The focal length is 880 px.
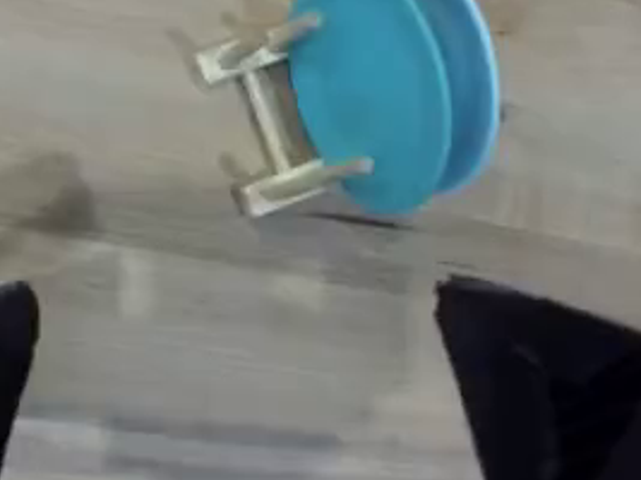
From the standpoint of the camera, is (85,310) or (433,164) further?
(85,310)

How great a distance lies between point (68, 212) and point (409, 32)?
0.179m

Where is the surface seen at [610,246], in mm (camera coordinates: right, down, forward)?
(160, 3, 508)

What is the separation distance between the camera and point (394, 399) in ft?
1.520

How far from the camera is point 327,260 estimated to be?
451mm

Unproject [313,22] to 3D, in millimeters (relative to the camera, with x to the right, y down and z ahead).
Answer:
(-4, -93, 378)

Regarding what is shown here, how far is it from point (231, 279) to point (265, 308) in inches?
0.89

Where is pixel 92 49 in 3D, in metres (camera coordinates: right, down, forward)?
(-0.109, -0.091, 0.410)

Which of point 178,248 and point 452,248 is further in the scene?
point 452,248

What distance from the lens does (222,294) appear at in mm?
432

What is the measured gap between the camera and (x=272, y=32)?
0.424 meters

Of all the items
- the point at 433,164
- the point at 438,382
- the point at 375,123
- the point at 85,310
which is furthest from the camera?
the point at 438,382

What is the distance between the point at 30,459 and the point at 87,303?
0.078m

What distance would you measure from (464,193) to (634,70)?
0.415ft

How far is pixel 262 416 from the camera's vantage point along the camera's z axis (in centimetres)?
43.9

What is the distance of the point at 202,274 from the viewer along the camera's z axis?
1.406 feet

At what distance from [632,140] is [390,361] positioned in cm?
18.9

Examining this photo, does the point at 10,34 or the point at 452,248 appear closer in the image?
the point at 10,34

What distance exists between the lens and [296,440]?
0.445 metres

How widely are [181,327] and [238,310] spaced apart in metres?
0.030

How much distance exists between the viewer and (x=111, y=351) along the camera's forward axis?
1.357 feet

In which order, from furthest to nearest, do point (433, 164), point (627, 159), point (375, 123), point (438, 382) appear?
point (627, 159)
point (438, 382)
point (375, 123)
point (433, 164)

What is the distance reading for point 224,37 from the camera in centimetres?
43.2
